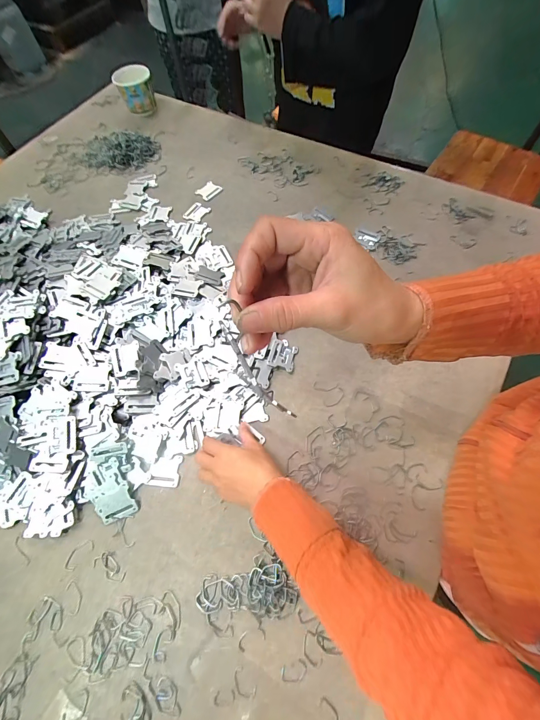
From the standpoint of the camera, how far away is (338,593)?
0.252 meters

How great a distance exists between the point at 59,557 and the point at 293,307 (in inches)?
19.21

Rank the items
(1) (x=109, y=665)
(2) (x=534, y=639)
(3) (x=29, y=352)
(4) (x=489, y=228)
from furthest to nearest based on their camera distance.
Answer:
1. (4) (x=489, y=228)
2. (3) (x=29, y=352)
3. (1) (x=109, y=665)
4. (2) (x=534, y=639)

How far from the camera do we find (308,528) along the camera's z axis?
29.8 cm

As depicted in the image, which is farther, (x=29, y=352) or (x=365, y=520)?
(x=29, y=352)

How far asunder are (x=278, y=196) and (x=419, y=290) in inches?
23.15

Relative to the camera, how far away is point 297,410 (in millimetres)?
482

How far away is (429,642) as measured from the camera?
0.216 m

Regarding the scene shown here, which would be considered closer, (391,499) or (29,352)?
(391,499)

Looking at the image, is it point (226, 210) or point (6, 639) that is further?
point (226, 210)

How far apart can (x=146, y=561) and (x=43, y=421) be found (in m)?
0.244

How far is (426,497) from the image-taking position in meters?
0.420

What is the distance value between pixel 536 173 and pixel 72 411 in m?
1.410

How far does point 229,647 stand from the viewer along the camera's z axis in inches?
14.41

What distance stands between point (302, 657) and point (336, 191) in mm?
803

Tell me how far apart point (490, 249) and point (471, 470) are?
468 mm

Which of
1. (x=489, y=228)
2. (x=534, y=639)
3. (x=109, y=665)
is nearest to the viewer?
(x=534, y=639)

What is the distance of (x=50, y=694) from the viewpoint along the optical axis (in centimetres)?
36.1

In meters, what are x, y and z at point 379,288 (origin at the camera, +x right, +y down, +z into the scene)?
(0.063, -0.041, 0.179)

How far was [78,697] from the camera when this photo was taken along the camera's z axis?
1.180 ft

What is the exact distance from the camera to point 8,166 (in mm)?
788

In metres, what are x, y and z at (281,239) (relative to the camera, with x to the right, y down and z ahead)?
(0.006, -0.067, 0.174)

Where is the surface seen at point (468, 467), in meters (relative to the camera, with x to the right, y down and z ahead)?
(0.228, 0.124, 0.356)
